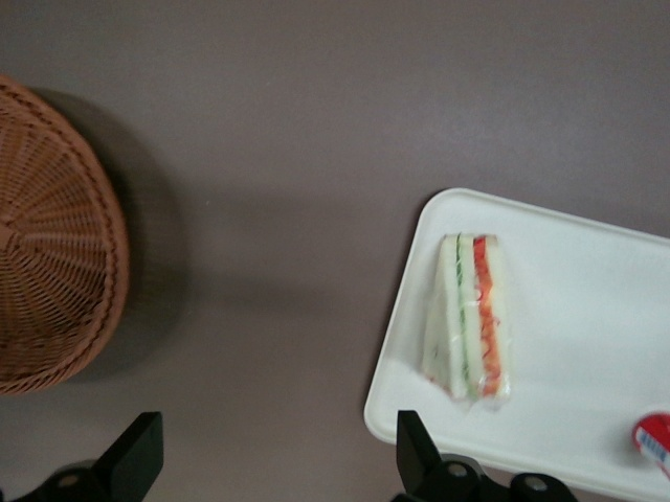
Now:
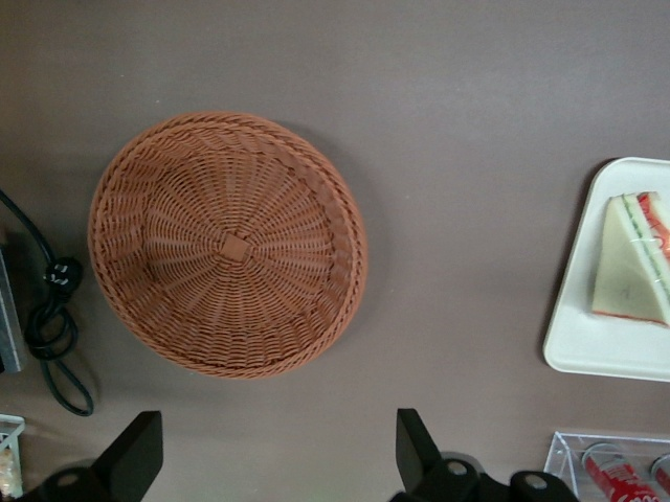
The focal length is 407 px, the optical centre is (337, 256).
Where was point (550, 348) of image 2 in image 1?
[372, 409]
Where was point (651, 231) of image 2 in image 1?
[474, 280]
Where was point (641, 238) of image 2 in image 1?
[459, 287]
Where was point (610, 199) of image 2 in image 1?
[445, 237]
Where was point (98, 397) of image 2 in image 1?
out of view
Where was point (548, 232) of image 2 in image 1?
[372, 267]
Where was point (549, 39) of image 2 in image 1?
[373, 38]
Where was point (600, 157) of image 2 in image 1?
[435, 185]
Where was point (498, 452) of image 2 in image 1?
out of view
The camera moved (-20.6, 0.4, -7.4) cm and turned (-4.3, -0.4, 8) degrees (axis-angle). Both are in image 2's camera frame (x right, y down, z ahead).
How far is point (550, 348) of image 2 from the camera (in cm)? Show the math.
Match in image 1: (372, 409)
Lens distortion: small
With the camera's turn undone = (372, 409) rotated by (4.3, 0.4, -8) degrees = (392, 369)
Parallax in x = 392 - 550 = -158 px
Pixels from centre = 392 - 337 = 55 px
Depth = (focal length * move right - pixels from centre * move ahead) / parallax = (407 * (-20.6) - 55 * (-7.4)) / (-158) = (-8384.2 - (-407)) / (-158) = -7977.2 / (-158) = 50.5 cm
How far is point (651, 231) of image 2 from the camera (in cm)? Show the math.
Match in image 1: (474, 280)
Lens distortion: small
With the camera's turn undone = (474, 280) rotated by (4.3, 0.4, -8) degrees = (477, 230)
Parallax in x = 477 - 651 = -174 px
Pixels from centre = 477 - 337 = 140 px
Depth = (focal length * move right - pixels from centre * move ahead) / parallax = (407 * (-20.6) - 140 * (-7.4)) / (-174) = (-8384.2 - (-1036)) / (-174) = -7348.2 / (-174) = 42.2 cm
